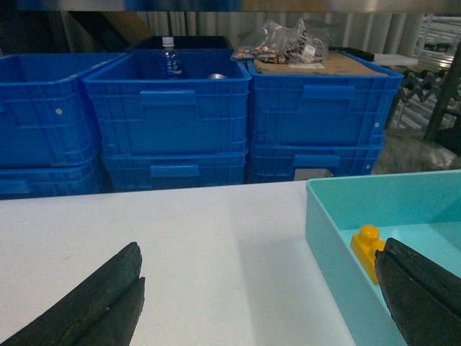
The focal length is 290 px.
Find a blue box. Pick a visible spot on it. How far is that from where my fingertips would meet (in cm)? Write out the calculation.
Where the fingertips would meet: pixel (262, 246), depth ≈ 10.0 cm
Blue box: pixel (149, 114), depth ≈ 57.2 cm
Ahead = object depth - fingertip depth = 57.2 - 10.0 = 47.2 cm
Right of the fingertips ≈ -18.1 cm
Down from the fingertips ≈ -15.2 cm
Distance = √(ahead² + right² + down²) = √(47.2² + (-18.1)² + (-15.2)²) = 52.8 cm
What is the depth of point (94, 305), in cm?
7.1
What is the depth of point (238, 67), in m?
0.69
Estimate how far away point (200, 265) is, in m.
0.42
